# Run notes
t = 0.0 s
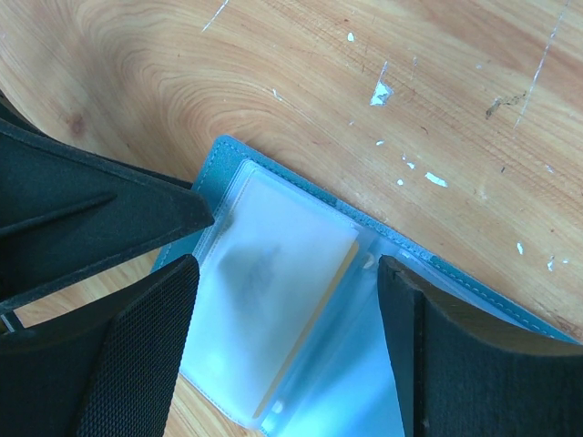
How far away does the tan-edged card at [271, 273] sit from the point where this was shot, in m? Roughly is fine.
0.16 m, roughly.

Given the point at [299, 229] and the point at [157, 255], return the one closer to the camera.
That's the point at [299, 229].

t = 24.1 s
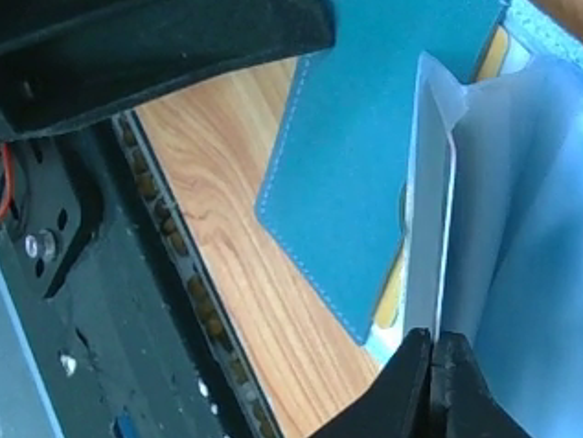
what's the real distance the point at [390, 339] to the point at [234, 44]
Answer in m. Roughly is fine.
That's roughly 0.08 m.

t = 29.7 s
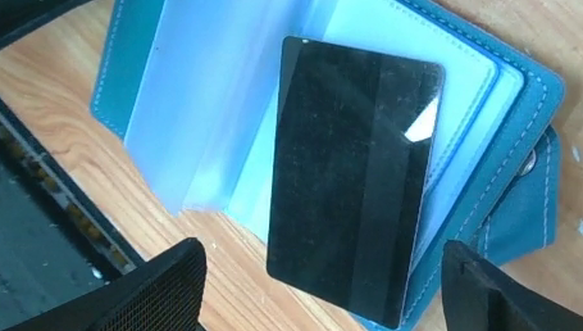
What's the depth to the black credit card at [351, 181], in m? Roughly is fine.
Estimated at 0.17 m.

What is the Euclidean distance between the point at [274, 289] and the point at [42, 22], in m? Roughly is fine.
About 0.13 m.

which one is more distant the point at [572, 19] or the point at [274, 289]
The point at [274, 289] lies farther out.

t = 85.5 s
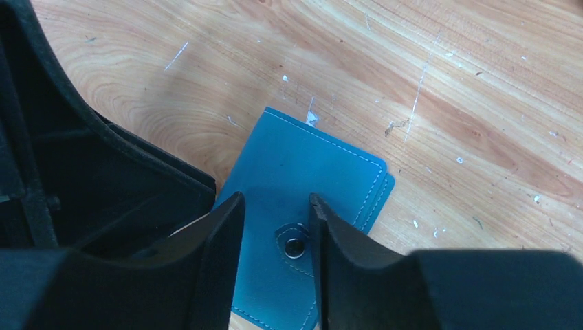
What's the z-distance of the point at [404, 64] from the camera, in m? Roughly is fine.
Maybe 0.16 m.

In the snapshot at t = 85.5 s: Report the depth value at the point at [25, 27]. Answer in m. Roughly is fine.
Approximately 0.07 m.

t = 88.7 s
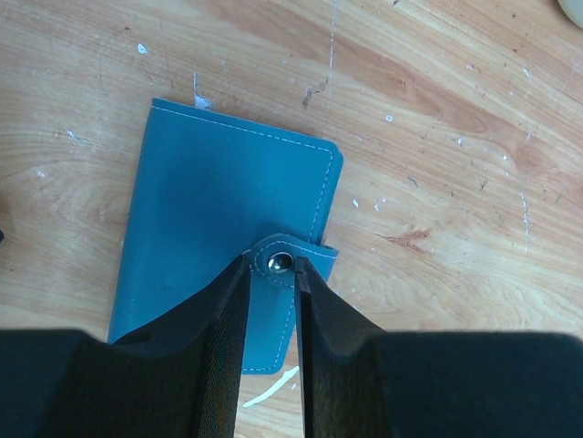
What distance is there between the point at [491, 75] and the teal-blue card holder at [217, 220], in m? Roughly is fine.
My estimate is 0.14 m.

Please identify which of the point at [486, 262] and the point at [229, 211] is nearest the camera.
That's the point at [229, 211].

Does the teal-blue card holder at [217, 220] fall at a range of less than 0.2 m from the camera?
Yes.

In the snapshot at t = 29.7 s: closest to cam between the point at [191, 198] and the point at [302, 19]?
Pretty sure it's the point at [302, 19].

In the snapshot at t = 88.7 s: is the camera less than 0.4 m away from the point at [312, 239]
Yes.

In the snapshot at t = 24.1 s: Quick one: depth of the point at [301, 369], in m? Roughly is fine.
Roughly 0.24 m from the viewpoint.

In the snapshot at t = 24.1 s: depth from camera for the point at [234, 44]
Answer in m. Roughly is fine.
The point at [234, 44] sits about 0.21 m away.

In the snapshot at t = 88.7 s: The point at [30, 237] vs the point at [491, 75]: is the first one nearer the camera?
Yes.

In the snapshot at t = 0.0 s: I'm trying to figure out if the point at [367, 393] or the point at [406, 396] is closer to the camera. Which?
It looks like the point at [406, 396] is nearer.

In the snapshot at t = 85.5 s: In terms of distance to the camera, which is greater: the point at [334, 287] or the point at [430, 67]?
I'd go with the point at [430, 67].

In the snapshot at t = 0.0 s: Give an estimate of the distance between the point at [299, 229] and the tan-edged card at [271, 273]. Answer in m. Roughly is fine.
Roughly 0.02 m.

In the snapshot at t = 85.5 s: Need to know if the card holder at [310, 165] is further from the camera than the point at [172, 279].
Yes.

